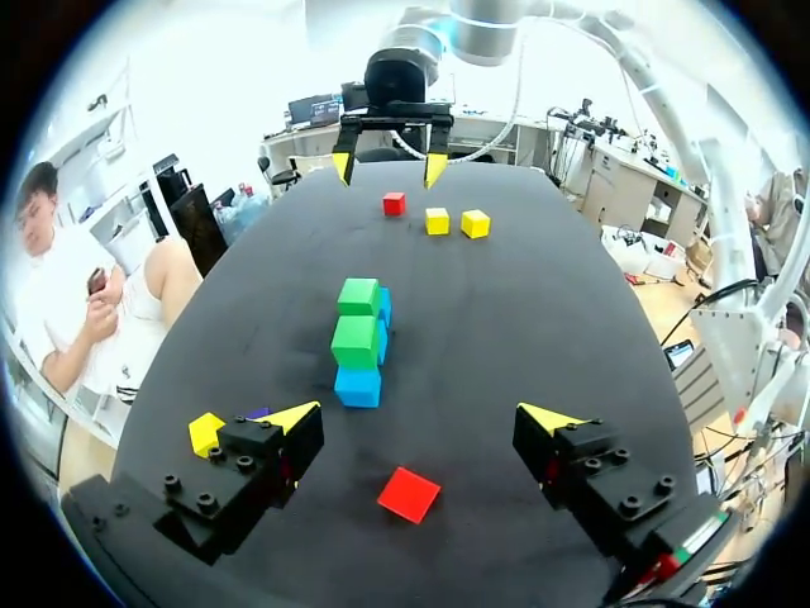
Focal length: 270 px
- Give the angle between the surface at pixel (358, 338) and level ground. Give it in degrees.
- About 1°
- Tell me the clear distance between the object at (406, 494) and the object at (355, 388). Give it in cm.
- About 6.0 cm
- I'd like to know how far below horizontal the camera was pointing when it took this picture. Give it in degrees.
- About 46°
